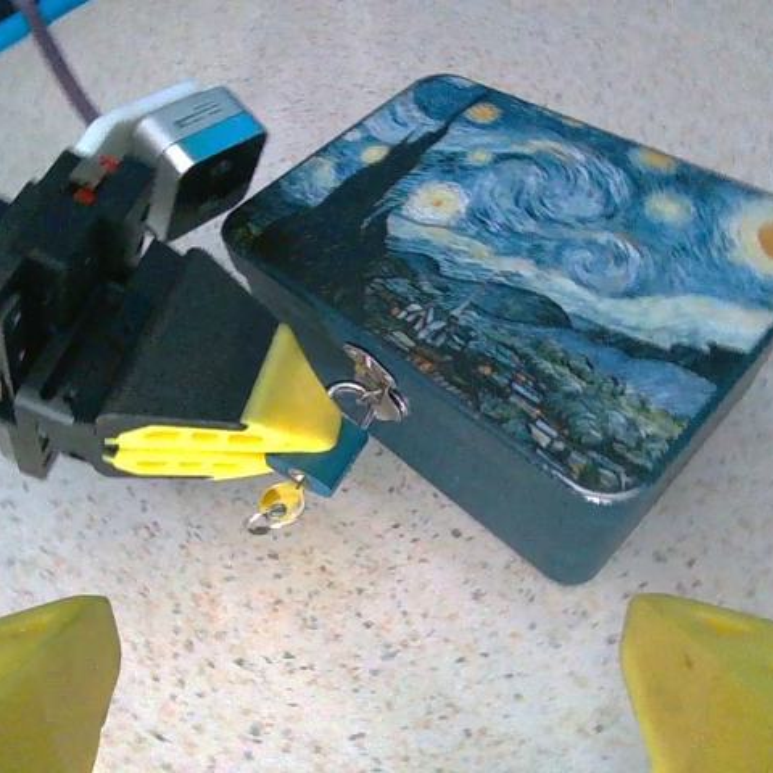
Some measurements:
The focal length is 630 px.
Compare the small key and the starry-night box located at (x=567, y=290): which one is closer to the gripper's fingertips?
A. the starry-night box B. the small key
B
In the photo, is the starry-night box located at (x=567, y=290) further right or further left than the small blue padlock?
A. left B. right
B
If the robot picked up the small blue padlock, which way would it have to carry it in the image to reach the starry-night box located at (x=567, y=290), down or up?
A. up B. down
A
fingertips past the small blue padlock after moving the gripper 200 mm forward?
A. No B. Yes
B
